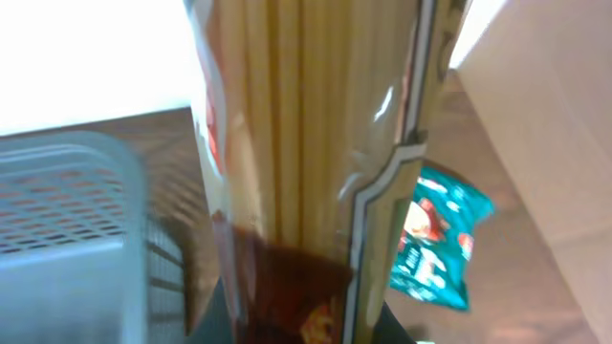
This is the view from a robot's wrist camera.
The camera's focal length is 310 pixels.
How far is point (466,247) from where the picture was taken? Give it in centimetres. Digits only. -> 48
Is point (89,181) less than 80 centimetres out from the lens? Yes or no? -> Yes.
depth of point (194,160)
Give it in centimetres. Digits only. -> 58
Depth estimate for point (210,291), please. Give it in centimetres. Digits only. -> 49
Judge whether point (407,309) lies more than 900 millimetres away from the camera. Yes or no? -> No.
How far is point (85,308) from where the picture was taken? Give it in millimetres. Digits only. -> 449
